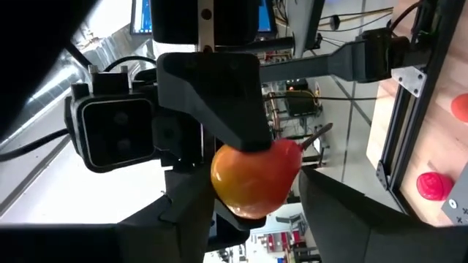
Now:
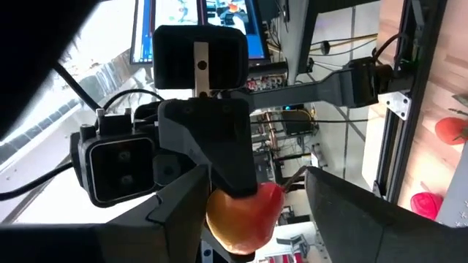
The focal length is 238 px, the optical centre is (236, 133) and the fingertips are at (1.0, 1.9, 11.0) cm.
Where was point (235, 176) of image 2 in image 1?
[245, 131]
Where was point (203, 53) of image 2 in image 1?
[208, 5]
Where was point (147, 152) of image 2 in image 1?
[146, 115]
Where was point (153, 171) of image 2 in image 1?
[152, 135]
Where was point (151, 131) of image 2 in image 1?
[150, 92]
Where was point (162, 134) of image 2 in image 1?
[161, 91]
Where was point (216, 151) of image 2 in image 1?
[223, 107]
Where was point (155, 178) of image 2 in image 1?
[154, 142]
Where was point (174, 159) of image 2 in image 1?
[174, 122]
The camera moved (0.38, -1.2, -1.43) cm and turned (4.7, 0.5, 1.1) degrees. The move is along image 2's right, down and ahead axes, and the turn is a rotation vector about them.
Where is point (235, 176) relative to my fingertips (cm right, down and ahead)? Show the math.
Same point in image 1: (245, 131)
Lens distortion: small
Corrected for the turn = (245, 131) rotated by (-4.7, -0.5, -1.1) degrees = (243, 150)
Parallax in y = 150 - 176 = -26 px
Pixels from centre = 150 - 133 = 17 px
Depth = (focal length × move down - pixels from centre × move ahead) / parallax = (238 × (-1.2) - 17 × (-1.43)) / (-26) = (-285.6 - (-24.31)) / (-26) = -261.29 / (-26) = 10.0 cm
Right of the camera = (x - centre x) × depth / focal length = (235 - 236) × 10.0 / 238 = 0.0 cm
Down from the camera = (y - centre y) × depth / focal length = (176 - 133) × 10.0 / 238 = 1.8 cm
From the fingertips = (right, down, depth) - fingertips = (0.0, 1.8, 10.0) - (1.0, 1.9, 11.0) = (-1.0, -0.1, -1.0) cm
Would closing now pinch that exact spot? yes
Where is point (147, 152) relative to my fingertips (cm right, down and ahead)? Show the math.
Same point in image 1: (146, 115)
Lens distortion: small
Corrected for the turn = (146, 115) rotated by (-4.7, -0.5, -1.1) degrees = (144, 136)
Parallax in y = 136 - 152 = -16 px
Pixels from centre = 136 - 133 = 3 px
Depth = (focal length × move down - pixels from centre × move ahead) / parallax = (238 × (-1.2) - 3 × (-1.43)) / (-16) = (-285.6 - (-4.29)) / (-16) = -281.31 / (-16) = 17.6 cm
Right of the camera = (x - centre x) × depth / focal length = (147 - 236) × 17.6 / 238 = -6.6 cm
Down from the camera = (y - centre y) × depth / focal length = (152 - 133) × 17.6 / 238 = 1.4 cm
From the fingertips = (right, down, depth) - fingertips = (-6.6, 1.4, 17.6) - (1.0, 1.9, 11.0) = (-7.6, -0.5, 6.6) cm
Would closing now pinch that exact spot? no
